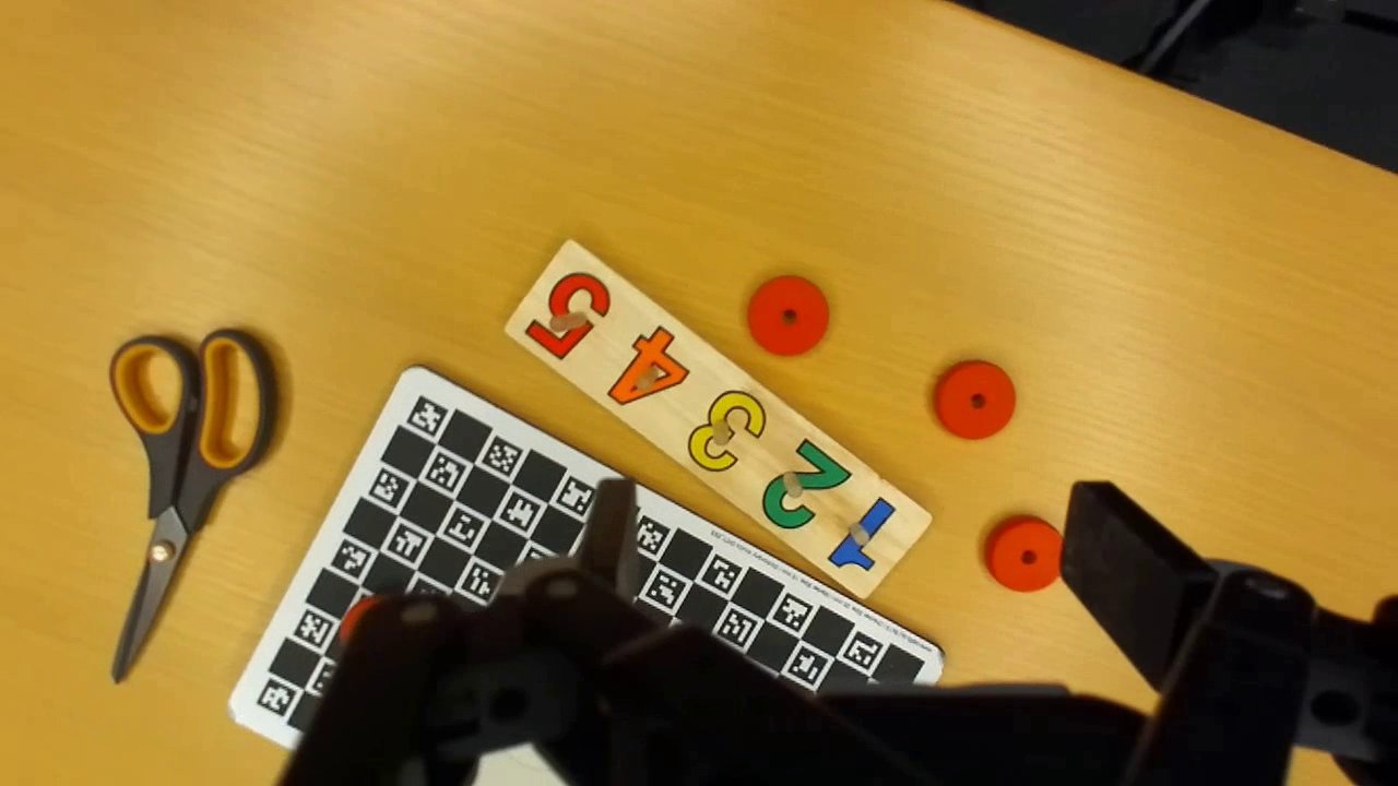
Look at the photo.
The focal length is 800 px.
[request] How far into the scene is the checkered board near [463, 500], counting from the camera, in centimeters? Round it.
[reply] It's about 38 cm away.
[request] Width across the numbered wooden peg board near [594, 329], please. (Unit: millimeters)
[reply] It's about 52 mm across.
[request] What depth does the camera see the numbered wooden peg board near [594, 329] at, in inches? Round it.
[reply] Somewhere near 15 in.
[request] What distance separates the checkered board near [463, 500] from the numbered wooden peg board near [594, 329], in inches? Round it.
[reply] Just about 4 in.
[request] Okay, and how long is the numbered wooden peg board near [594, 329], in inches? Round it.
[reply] around 9 in
